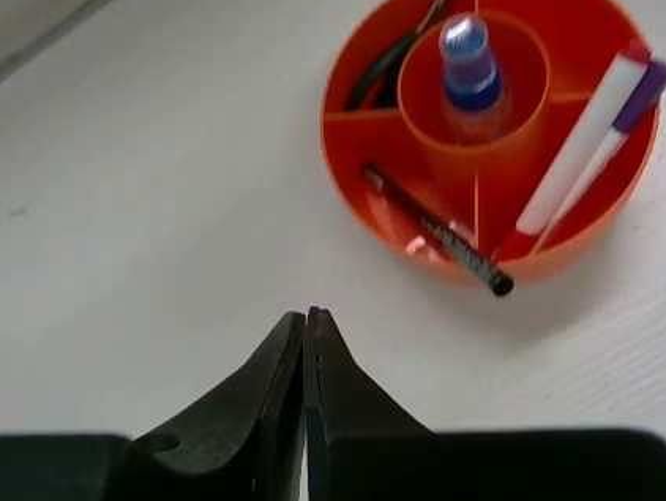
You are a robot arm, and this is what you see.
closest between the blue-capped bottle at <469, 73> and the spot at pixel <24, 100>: blue-capped bottle at <469, 73>
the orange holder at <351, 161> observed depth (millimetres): 318
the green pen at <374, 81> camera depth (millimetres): 302
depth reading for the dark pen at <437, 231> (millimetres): 279
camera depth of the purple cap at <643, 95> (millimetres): 248
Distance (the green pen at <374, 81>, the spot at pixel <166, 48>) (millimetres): 230
